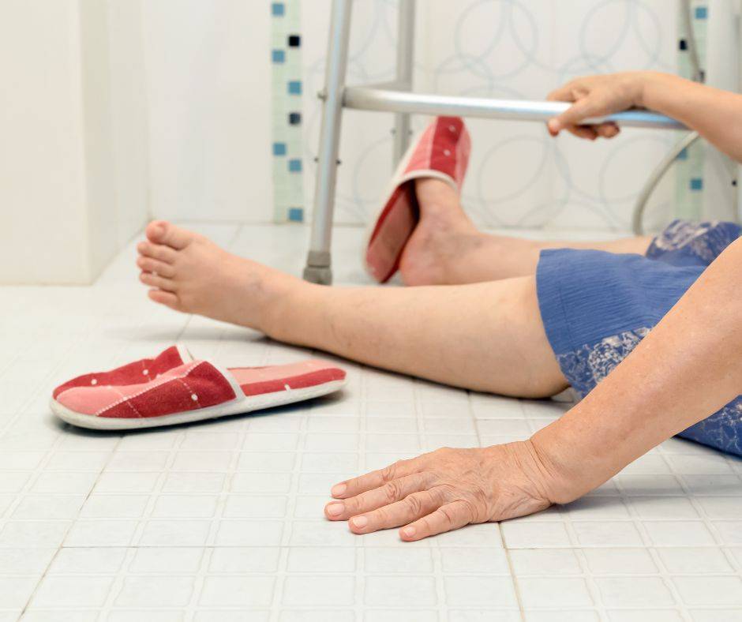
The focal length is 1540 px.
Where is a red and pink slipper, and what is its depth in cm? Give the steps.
Location: (185, 391)
Opposite edges: (50, 405), (344, 376)
Size in the image = sqrt((344 - 50)^2 + (405 - 376)^2) = 295 px
Actual size: about 25.0 cm
Depth = focal length * actual size / size in the image = 1540 * 25.0 / 295 = 130.5 cm
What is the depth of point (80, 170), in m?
1.707
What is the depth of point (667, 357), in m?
1.079
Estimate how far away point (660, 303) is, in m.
1.246
